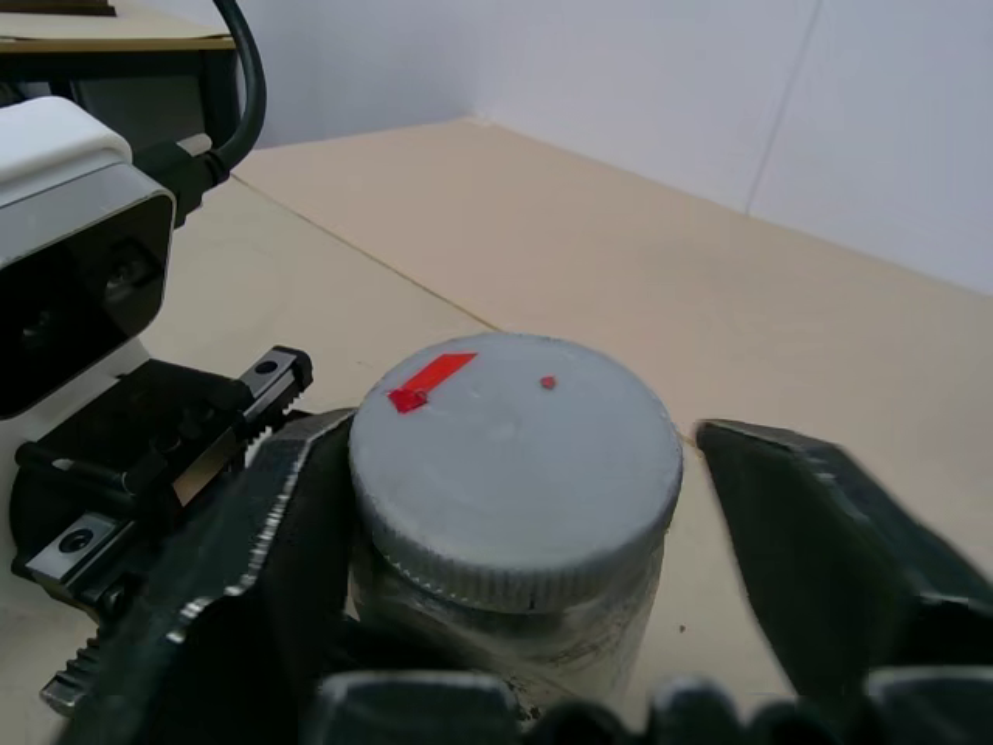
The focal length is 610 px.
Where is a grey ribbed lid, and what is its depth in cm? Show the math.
Position in the image: (522, 489)
Endpoints: (352, 472), (680, 472)
Size in the image = 680 - 352 = 328 px
True size ≈ 4.4 cm
Depth = focal length · true size / size in the image = 610 · 4.4 / 328 = 8.2 cm
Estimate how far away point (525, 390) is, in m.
0.091
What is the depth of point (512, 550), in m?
0.072
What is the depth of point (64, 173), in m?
0.104
